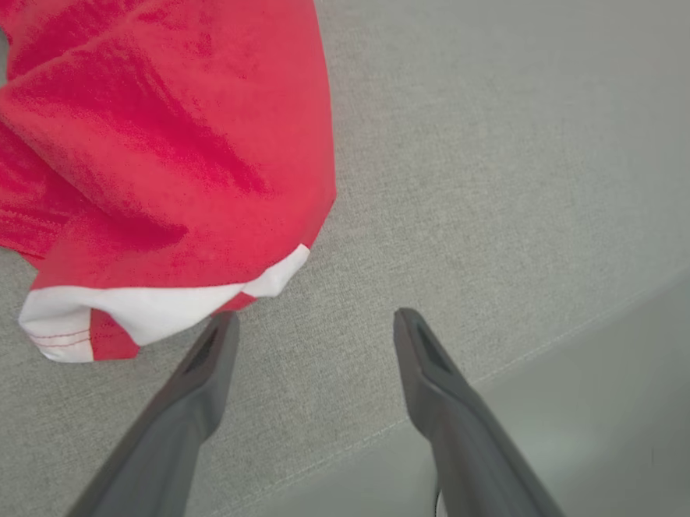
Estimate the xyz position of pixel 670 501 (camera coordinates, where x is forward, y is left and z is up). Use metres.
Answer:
(0.769, -0.624, -0.468)

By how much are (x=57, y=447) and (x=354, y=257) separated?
159mm

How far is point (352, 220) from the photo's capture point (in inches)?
8.26

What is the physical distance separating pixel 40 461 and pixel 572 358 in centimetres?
77.6

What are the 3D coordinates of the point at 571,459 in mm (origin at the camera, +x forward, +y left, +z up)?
(660, -369, -331)

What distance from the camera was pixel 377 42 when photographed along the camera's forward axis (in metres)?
0.237

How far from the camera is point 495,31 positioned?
0.926ft

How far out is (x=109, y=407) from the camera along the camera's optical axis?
156 mm

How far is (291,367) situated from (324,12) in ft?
0.665

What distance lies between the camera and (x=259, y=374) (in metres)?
0.171

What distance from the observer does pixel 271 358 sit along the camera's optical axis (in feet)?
0.574

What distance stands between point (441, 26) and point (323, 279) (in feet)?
0.638

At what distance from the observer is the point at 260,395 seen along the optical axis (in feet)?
0.551

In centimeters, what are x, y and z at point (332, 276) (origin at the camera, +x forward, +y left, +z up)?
(19.9, 0.7, -0.9)

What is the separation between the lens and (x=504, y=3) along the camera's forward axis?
294 millimetres

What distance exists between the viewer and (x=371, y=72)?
9.06 inches
